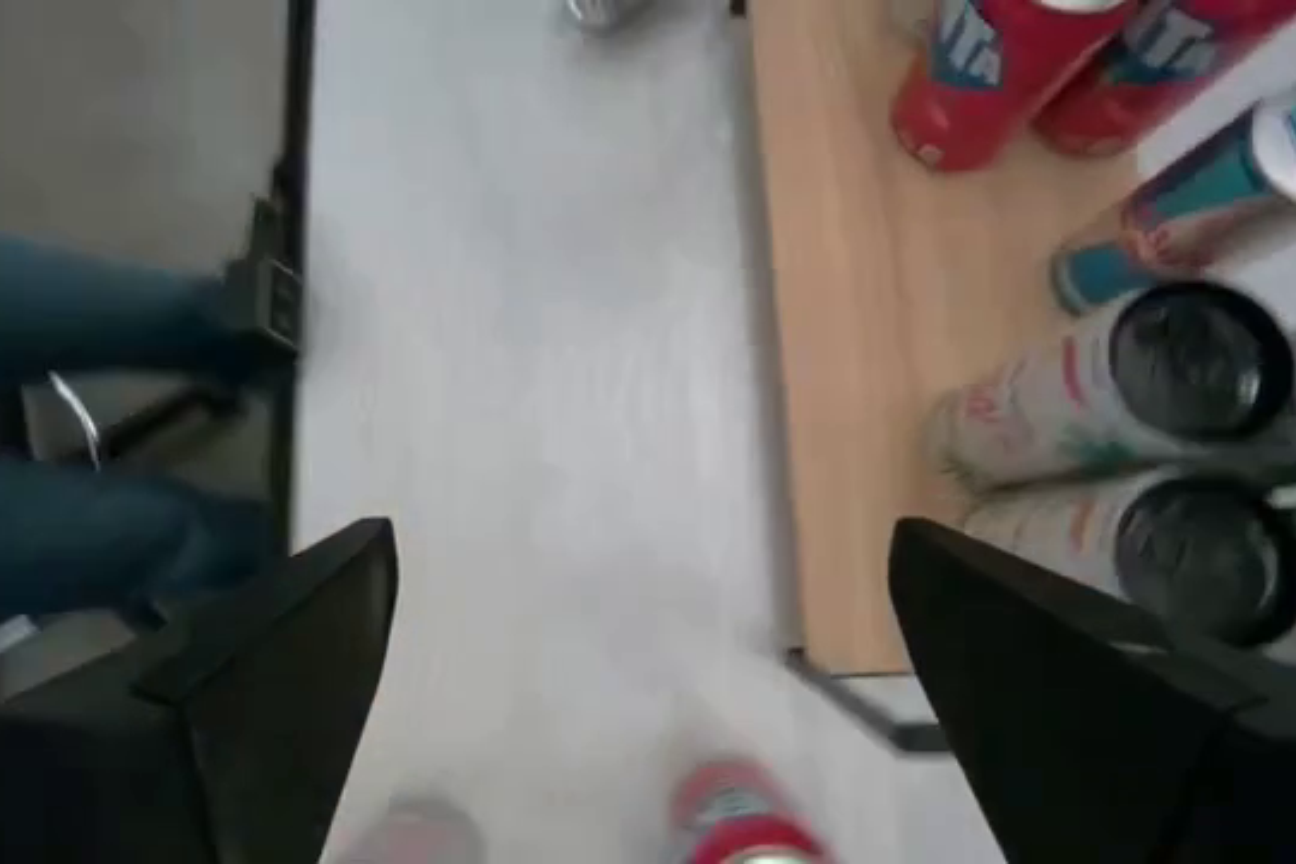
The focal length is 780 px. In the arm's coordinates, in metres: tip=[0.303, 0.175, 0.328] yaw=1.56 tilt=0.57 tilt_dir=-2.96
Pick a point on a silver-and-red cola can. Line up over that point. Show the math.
Silver-and-red cola can: at (1004, 49)
Going straight down, the gripper lands at: (666, 588)
Gap right in the picture ≈ 0.145 m
Gap up in the picture ≈ 0.221 m
Picture right, in the arm's axes = (cos(yaw), sin(yaw)) = (cos(1.56), sin(1.56)) = (0.011, 1.000)
Picture up, in the arm's axes = (-sin(yaw), cos(yaw)) = (-1.000, 0.011)
Move = gap right · picture right + gap up · picture up = 0.145 · (0.011, 1.000) + 0.221 · (-1.000, 0.011) = (-0.219, 0.147) m
Target = tip + move = (0.303, 0.175) + (-0.219, 0.147) = (0.084, 0.322) m
Distance to move = √((-0.219)² + 0.147²) = 0.264 m
Lined up before moving (within 0.02 m)? 0.264 ≥ 0.02, so no
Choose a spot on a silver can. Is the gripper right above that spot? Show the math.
Silver can: at (1160, 385)
Going straight down, the gripper lands at: (666, 588)
Gap right in the picture ≈ 0.154 m
Gap up in the picture ≈ 0.061 m
Picture right, in the arm's axes = (cos(yaw), sin(yaw)) = (cos(1.56), sin(1.56)) = (0.011, 1.000)
Picture up, in the arm's axes = (-sin(yaw), cos(yaw)) = (-1.000, 0.011)
Move = gap right · picture right + gap up · picture up = 0.154 · (0.011, 1.000) + 0.061 · (-1.000, 0.011) = (-0.059, 0.155) m
Target = tip + move = (0.303, 0.175) + (-0.059, 0.155) = (0.244, 0.330) m
Distance to move = √((-0.059)² + 0.155²) = 0.166 m
Lined up (within 0.02 m)? 0.166 ≥ 0.02, so no
